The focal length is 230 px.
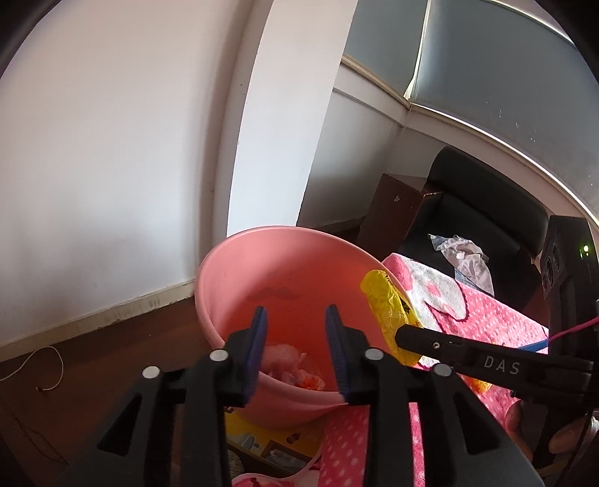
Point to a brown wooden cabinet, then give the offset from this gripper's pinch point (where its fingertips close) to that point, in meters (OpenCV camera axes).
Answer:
[393, 209], offset (0.353, -0.199, 0.657)

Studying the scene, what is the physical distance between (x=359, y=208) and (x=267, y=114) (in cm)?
120.2

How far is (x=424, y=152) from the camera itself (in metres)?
1.269

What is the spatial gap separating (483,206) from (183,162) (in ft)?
4.415

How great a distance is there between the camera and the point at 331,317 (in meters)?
0.109

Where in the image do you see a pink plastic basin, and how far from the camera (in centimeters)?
[232, 277], 27.5 centimeters

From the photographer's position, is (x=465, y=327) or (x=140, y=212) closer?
(x=465, y=327)

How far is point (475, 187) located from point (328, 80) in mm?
969

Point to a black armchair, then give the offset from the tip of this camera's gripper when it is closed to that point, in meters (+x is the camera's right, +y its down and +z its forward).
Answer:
(483,209), offset (0.984, -0.271, 0.785)

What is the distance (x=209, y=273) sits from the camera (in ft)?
0.689

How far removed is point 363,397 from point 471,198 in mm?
1313

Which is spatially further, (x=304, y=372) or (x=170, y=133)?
(x=170, y=133)

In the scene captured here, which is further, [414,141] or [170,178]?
[414,141]

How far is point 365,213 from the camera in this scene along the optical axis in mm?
1674

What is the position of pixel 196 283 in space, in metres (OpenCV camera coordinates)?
(-0.086, 0.025, 0.182)

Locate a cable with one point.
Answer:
(62, 367)

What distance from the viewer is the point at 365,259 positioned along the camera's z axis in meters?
0.294

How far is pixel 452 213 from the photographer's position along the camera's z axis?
99.0cm

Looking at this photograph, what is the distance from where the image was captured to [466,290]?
330mm

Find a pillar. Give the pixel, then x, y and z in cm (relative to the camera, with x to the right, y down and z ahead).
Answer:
(284, 112), at (-3.5, -36.6, 51.4)

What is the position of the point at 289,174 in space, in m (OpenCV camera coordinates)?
(-0.024, -0.237, 0.661)

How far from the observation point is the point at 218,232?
0.679 m
